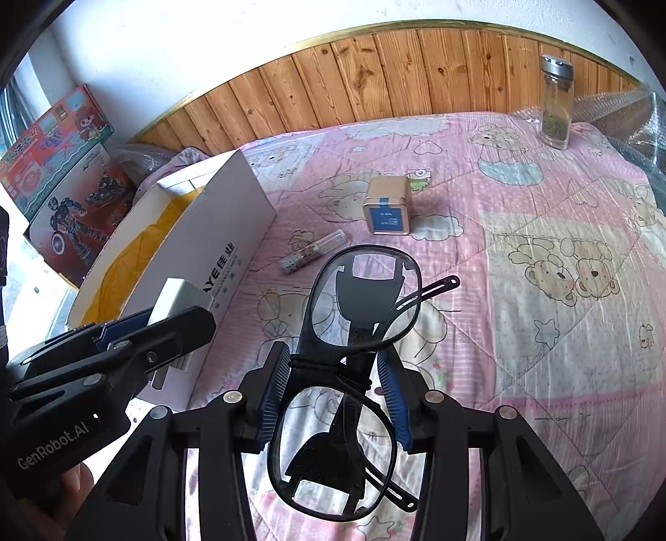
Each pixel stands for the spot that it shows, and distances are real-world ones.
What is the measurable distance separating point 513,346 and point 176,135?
944mm

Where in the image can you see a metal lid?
[557, 67]

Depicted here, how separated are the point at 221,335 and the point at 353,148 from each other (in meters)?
0.39

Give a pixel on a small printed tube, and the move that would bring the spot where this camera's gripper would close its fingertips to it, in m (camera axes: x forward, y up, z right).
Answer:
[314,252], offset (0.162, 0.071, -0.021)

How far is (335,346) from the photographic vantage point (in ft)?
0.34

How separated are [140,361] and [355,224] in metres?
0.28

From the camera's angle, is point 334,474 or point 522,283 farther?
point 522,283

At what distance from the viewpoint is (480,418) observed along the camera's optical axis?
66 millimetres

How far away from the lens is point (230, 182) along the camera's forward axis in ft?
0.91

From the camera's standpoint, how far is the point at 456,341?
0.19m

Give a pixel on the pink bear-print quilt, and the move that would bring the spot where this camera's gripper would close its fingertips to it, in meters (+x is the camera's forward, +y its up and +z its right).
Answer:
(541, 271), offset (0.067, 0.048, 0.211)

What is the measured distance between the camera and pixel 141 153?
610 mm

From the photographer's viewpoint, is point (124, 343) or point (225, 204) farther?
point (225, 204)

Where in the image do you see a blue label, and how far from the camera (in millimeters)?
(387, 206), 252 millimeters

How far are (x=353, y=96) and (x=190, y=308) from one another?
22.68 inches

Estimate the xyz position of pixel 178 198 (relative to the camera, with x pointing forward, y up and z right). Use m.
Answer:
(0.391, 0.154, -0.283)

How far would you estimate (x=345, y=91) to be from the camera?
1.509ft

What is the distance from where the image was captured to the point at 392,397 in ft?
0.29

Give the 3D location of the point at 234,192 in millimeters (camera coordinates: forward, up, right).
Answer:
(286, 111, -120)

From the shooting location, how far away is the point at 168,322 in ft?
0.31

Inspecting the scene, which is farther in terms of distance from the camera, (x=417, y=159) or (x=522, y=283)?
(x=417, y=159)
